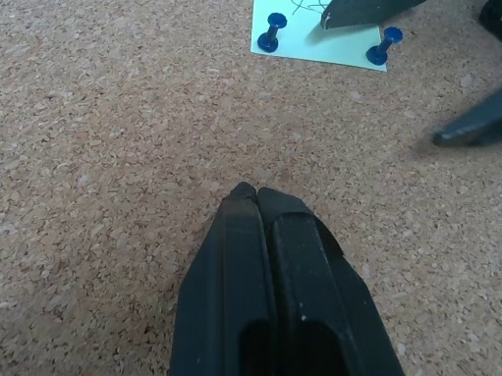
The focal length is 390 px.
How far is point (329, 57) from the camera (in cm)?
14.3
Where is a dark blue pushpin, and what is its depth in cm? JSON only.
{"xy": [267, 41], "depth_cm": 14.1}
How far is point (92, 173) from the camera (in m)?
0.108
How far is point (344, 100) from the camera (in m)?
0.133
